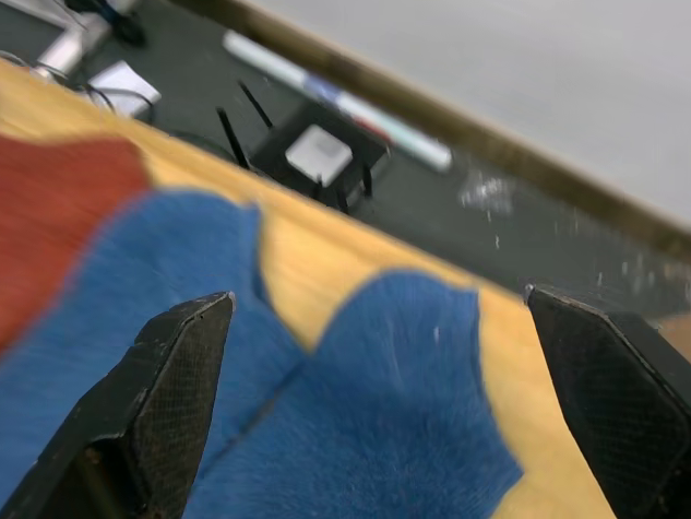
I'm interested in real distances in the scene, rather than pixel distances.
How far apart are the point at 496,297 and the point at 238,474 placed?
125mm

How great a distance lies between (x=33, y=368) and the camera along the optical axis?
5.92 inches

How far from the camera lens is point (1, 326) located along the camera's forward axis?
15.4 centimetres

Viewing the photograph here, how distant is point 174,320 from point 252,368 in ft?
0.268

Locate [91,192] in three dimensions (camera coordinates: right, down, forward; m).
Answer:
(-0.105, -0.028, 0.174)

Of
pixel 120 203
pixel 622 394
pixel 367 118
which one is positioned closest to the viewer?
pixel 622 394

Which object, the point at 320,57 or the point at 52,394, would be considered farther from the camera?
the point at 320,57

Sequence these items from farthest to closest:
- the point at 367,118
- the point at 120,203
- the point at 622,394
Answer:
the point at 367,118, the point at 120,203, the point at 622,394

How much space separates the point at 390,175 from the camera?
92.3 centimetres

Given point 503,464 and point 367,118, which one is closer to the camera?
point 503,464

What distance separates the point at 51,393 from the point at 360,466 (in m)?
0.113

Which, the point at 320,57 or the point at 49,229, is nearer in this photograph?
the point at 49,229

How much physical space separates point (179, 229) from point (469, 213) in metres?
0.810

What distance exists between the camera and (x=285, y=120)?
95.1cm

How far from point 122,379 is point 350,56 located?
1.022 metres

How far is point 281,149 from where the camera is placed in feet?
3.033

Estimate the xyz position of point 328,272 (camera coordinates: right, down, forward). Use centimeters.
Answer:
(-0.7, 0.6, 18.4)

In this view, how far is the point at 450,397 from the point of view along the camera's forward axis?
0.547 feet

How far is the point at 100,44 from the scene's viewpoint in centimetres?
101.9

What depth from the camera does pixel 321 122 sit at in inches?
37.85

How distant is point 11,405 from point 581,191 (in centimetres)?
98.5

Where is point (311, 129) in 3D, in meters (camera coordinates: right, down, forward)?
(-0.076, -0.292, 0.952)

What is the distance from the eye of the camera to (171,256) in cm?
16.6
